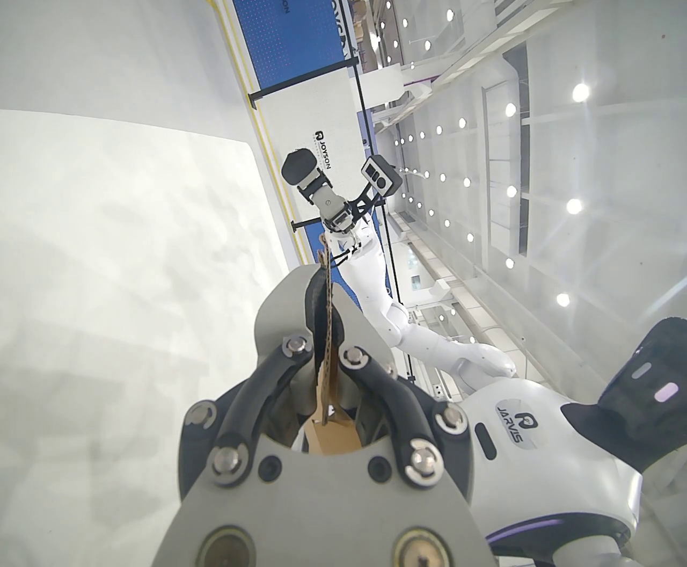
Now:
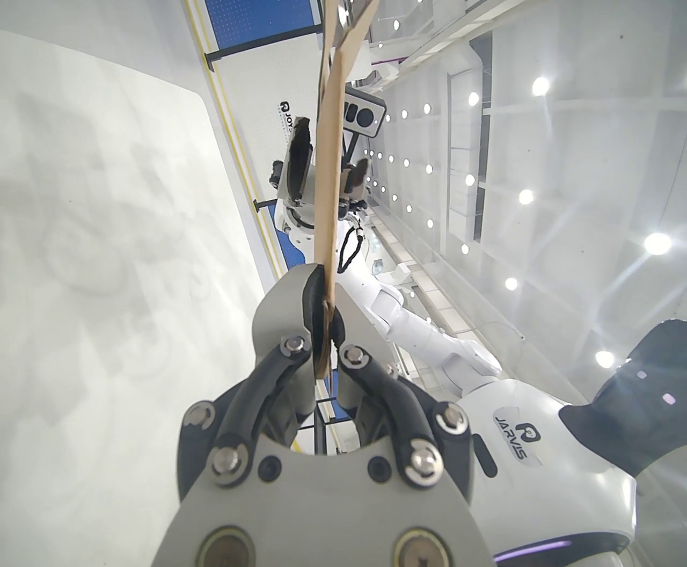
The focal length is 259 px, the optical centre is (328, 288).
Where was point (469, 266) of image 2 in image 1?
[515, 281]
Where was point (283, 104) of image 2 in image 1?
[318, 133]
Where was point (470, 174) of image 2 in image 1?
[511, 185]
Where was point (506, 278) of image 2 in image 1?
[558, 294]
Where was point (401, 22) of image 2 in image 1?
[432, 42]
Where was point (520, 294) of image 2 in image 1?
[574, 311]
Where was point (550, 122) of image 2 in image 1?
[593, 128]
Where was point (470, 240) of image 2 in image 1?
[516, 254]
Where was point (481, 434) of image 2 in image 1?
[484, 422]
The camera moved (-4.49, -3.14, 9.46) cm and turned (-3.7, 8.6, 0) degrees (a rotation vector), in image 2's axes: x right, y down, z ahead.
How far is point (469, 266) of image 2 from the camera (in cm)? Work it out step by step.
Match in image 1: (515, 281)
Lens distortion: small
With the camera's turn undone = (515, 281) rotated by (3.7, -8.6, 0) degrees = (462, 266)
Parallax in x = 462 - 469 = -7 px, too small to triangulate
Depth by eye ≈ 514.1 cm
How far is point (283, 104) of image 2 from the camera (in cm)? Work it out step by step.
Match in image 1: (318, 133)
Lens distortion: small
With the camera's turn undone = (318, 133) rotated by (3.7, -8.6, 0) degrees = (277, 106)
Parallax in x = 277 - 283 = -6 px, too small to triangulate
Depth by eye ≈ 259.6 cm
